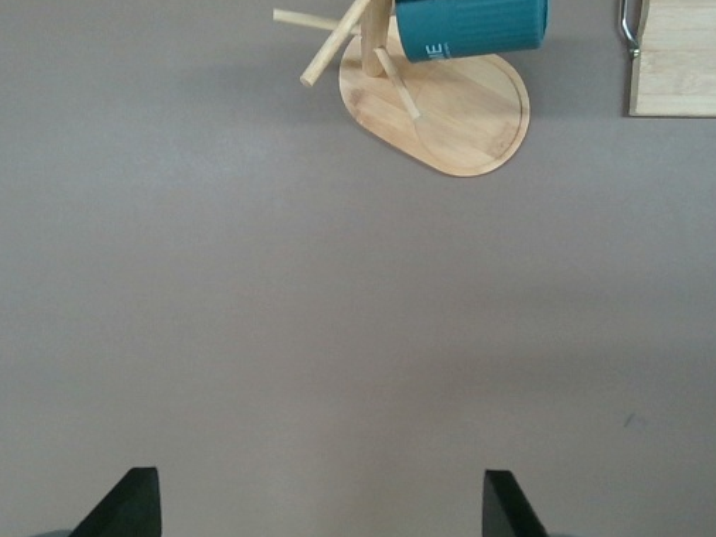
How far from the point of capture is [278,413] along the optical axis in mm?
664

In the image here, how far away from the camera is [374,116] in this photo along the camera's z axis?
0.618m

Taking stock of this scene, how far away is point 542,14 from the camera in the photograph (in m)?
0.376

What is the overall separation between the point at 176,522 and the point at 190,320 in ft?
0.872

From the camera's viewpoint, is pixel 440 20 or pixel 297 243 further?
pixel 297 243

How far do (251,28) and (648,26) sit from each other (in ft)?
1.413

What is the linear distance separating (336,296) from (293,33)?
11.78 inches

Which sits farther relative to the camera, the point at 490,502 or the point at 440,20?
the point at 440,20

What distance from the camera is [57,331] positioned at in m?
0.658

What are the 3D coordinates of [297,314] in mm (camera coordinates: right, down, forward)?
(-71, 55, 652)

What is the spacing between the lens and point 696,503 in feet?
2.194

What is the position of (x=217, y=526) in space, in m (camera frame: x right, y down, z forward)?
(-0.180, 0.330, 0.681)

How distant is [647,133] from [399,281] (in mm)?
326

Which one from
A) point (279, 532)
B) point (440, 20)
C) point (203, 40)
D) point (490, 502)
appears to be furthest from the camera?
point (279, 532)

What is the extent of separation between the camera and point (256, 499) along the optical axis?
67.7 centimetres

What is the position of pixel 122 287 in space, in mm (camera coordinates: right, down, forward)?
(-281, 23, 651)

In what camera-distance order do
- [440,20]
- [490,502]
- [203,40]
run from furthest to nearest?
1. [203,40]
2. [440,20]
3. [490,502]

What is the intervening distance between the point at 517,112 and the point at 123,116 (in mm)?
444

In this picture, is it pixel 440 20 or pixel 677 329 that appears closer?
pixel 440 20

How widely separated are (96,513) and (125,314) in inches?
22.65

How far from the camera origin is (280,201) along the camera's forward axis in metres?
0.639

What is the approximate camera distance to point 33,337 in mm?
659

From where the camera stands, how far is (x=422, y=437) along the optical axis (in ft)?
2.183
